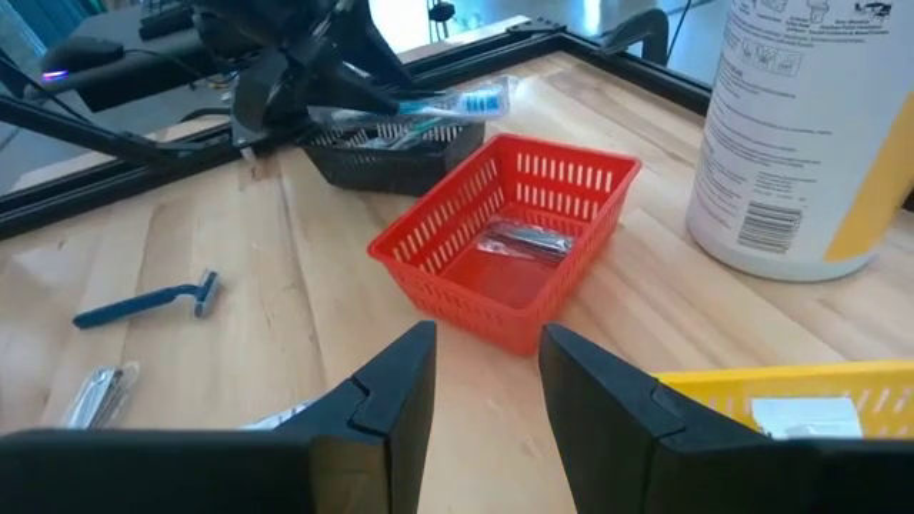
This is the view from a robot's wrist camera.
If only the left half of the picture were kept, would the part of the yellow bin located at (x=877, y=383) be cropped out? Yes
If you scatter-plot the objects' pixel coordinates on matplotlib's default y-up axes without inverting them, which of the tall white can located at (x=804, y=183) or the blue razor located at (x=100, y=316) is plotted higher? The blue razor
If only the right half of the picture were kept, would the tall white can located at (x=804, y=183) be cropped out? No
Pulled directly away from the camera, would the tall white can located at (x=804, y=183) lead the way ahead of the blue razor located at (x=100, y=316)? No
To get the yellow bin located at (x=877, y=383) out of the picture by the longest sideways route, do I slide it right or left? Left
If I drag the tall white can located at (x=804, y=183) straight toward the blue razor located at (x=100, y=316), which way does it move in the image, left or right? Left
